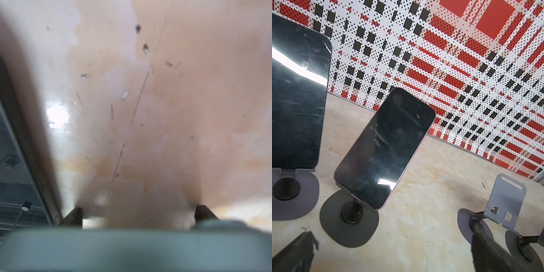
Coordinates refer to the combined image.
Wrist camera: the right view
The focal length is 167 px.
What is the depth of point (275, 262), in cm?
6.9
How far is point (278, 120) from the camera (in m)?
0.18
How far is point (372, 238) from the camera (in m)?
0.24
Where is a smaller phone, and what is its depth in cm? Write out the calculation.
Pixel: (383, 148)
Edge pixels: (354, 196), (417, 98)
Size in pixels = √((417 - 354)² + (196 - 98)²) = 117 px
Real size ≈ 14.5 cm
Distance from the camera = focal length · real size / size in pixels = 167 · 14.5 / 117 = 20.7 cm
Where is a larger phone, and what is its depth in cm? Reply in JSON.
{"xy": [285, 102], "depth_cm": 17.9}
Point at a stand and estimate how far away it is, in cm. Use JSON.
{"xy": [283, 195], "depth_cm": 22.3}
